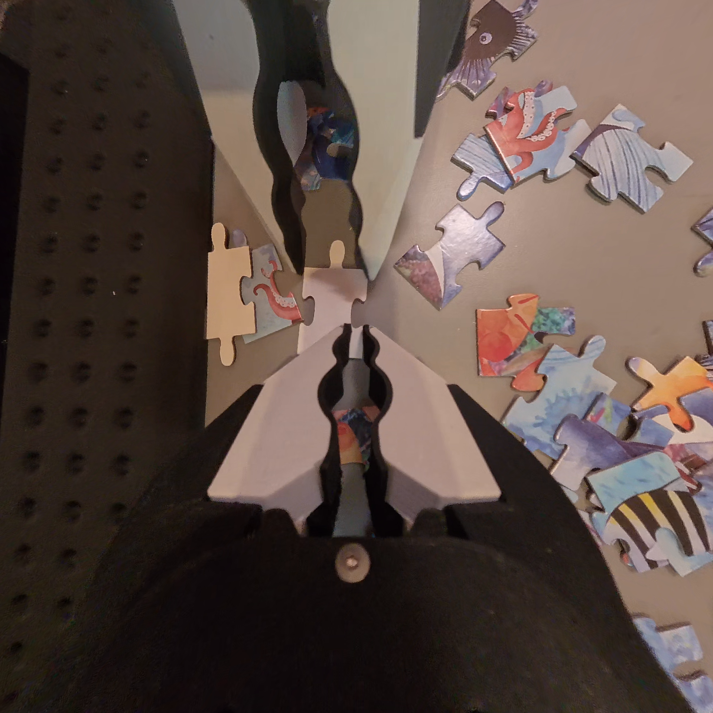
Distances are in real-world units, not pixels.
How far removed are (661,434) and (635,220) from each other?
104mm

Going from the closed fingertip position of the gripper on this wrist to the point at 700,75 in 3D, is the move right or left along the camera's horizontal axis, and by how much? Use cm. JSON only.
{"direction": "right", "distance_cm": 17.3}

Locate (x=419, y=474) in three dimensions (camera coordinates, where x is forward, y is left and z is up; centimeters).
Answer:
(6.8, -1.4, -2.7)

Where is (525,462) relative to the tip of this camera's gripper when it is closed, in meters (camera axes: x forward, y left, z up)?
(-0.081, -0.040, -0.040)

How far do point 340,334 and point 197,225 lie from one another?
0.106 m

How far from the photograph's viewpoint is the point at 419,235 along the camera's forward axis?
0.520 ft

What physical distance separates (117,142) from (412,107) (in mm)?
157

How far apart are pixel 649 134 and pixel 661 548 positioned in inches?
7.90

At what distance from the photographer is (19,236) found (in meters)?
0.154

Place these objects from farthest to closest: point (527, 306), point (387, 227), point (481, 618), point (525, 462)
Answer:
point (527, 306)
point (387, 227)
point (525, 462)
point (481, 618)

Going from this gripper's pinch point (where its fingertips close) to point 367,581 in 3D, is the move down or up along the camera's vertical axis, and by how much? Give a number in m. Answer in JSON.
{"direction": "down", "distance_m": 0.051}

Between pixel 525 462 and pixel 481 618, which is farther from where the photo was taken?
pixel 525 462

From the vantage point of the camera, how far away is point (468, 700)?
0.121 feet

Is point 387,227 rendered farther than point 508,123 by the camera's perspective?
No

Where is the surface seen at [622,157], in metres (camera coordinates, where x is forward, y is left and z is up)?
(0.150, -0.133, 0.100)

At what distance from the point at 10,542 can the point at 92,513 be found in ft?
0.139

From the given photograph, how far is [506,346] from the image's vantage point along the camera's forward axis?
14.9cm

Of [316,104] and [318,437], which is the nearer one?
[318,437]

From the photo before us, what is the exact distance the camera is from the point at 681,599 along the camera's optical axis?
135mm

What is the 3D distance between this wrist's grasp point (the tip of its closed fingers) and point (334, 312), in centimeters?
1.6

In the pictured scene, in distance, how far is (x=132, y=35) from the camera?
0.158m

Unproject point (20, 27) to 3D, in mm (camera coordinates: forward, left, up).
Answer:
(258, 289, 284)

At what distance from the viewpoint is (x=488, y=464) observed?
0.230 feet

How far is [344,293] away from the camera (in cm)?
15.9

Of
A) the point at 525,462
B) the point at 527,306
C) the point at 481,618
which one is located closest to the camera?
the point at 481,618

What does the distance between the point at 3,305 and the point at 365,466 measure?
0.206 metres

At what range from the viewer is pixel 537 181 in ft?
0.508
